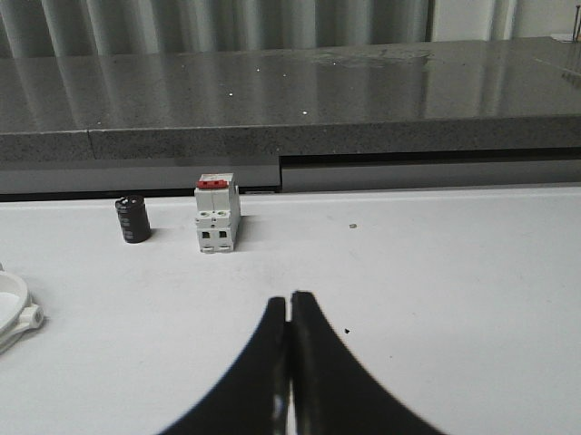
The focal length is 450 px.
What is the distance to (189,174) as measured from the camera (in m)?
0.578

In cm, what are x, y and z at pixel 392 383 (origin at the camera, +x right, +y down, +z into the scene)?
(7.3, 12.3, 31.4)

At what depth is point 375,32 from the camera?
105.1 centimetres

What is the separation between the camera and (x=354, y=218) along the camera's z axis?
0.521 metres

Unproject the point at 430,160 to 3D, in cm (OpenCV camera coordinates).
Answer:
(18.3, -5.9, 57.2)

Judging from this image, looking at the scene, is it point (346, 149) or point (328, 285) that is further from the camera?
point (346, 149)

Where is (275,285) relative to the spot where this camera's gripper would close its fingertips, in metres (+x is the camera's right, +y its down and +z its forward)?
(-0.014, 0.042, 0.300)

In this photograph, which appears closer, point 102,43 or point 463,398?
point 463,398

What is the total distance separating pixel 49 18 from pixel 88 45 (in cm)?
9.5

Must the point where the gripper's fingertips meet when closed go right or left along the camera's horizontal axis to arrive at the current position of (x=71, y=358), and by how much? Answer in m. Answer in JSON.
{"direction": "left", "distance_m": 0.171}

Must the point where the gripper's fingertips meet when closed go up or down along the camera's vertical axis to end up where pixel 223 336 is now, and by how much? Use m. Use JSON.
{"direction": "down", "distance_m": 0.073}

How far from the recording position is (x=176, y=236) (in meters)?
0.503

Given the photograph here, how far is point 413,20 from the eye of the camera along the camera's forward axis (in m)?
1.029

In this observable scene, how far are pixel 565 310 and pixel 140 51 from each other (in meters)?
1.028

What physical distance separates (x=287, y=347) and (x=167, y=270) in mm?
380

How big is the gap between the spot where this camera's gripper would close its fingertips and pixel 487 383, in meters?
0.252

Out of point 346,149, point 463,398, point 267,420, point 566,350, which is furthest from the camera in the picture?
point 346,149

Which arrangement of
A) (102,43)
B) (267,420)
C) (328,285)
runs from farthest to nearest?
(102,43)
(328,285)
(267,420)

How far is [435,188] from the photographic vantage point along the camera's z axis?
1.907 feet

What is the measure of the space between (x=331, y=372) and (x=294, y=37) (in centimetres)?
106.0

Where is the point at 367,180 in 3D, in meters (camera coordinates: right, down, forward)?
(0.104, -0.034, 0.583)

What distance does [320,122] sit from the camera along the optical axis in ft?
1.750

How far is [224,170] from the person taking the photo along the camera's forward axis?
58.0 centimetres

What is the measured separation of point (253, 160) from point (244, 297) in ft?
0.712

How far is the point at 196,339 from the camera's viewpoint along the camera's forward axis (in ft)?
1.184

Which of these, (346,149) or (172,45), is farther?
(172,45)

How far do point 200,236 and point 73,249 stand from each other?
14.7 centimetres
